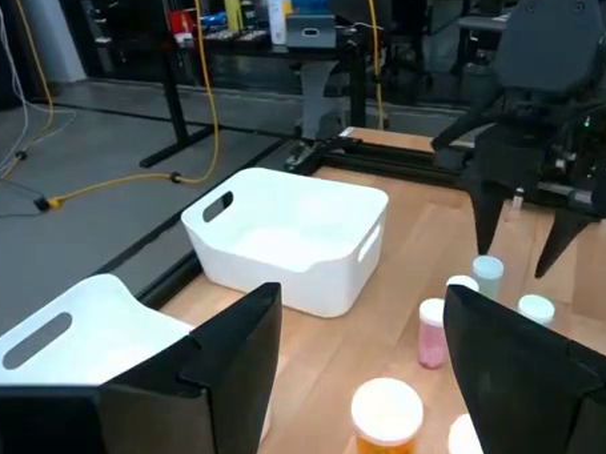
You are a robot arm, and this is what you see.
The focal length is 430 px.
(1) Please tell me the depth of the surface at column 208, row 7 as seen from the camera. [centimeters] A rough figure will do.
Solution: Looks like 256 cm.
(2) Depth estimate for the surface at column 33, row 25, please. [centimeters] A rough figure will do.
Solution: Looks like 470 cm.
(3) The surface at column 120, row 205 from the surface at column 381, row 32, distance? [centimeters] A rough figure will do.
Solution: I get 175 cm.
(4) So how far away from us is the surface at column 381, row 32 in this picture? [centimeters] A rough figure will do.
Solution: 226 cm, roughly.
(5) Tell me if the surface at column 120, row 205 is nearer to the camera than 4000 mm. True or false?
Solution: True
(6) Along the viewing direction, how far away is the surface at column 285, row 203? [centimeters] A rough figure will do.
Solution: It's 54 cm away.
